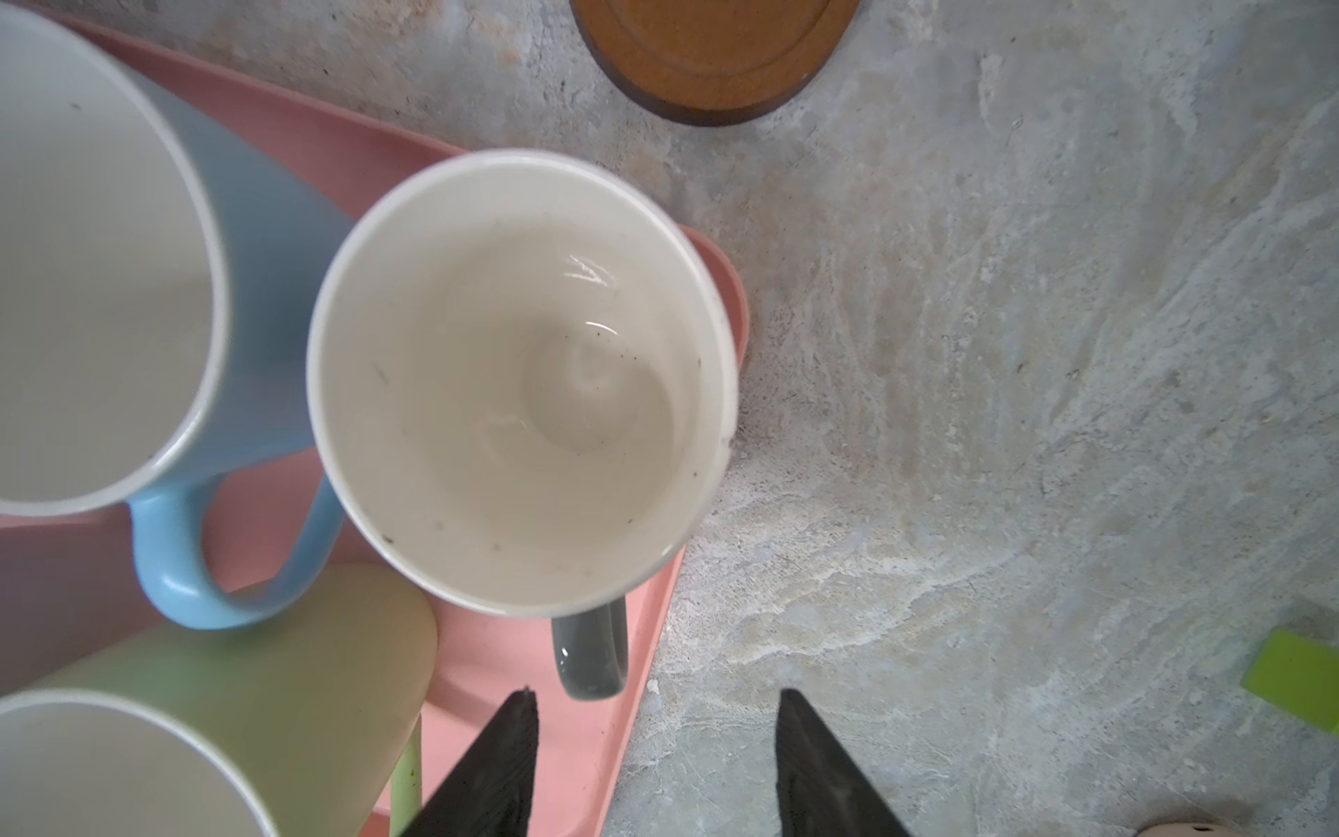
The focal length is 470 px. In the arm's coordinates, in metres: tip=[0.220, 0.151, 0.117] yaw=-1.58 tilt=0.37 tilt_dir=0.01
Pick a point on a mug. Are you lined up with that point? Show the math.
Mug: pixel (588, 413)
Spot straight below the gripper: (642, 549)
Error right in the picture ≈ -0.020 m
Error up in the picture ≈ 0.055 m
Picture right, in the arm's axes = (cos(yaw), sin(yaw)) = (cos(-1.58), sin(-1.58)) = (-0.009, -1.000)
Picture up, in the arm's axes = (-sin(yaw), cos(yaw)) = (1.000, -0.009)
Move = error right × picture right + error up × picture up = -0.020 × (-0.009, -1.000) + 0.055 × (1.000, -0.009) = (0.055, 0.020) m
Goal = tip + move = (0.220, 0.151) + (0.055, 0.020) = (0.275, 0.171) m
Length of the move = √(0.055² + 0.020²) = 0.059 m
Lined up (within 0.02 m)? 0.059 ≥ 0.02, so no
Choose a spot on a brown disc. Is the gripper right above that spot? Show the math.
Brown disc: pixel (708, 62)
Spot straight below the gripper: (642, 549)
Error right in the picture ≈ 0.024 m
Error up in the picture ≈ 0.172 m
Picture right, in the arm's axes = (cos(yaw), sin(yaw)) = (cos(-1.58), sin(-1.58)) = (-0.009, -1.000)
Picture up, in the arm's axes = (-sin(yaw), cos(yaw)) = (1.000, -0.009)
Move = error right × picture right + error up × picture up = 0.024 × (-0.009, -1.000) + 0.172 × (1.000, -0.009) = (0.172, -0.026) m
Goal = tip + move = (0.220, 0.151) + (0.172, -0.026) = (0.392, 0.125) m
Length of the move = √(0.172² + (-0.026)²) = 0.174 m
Lined up (within 0.02 m)? 0.174 ≥ 0.02, so no
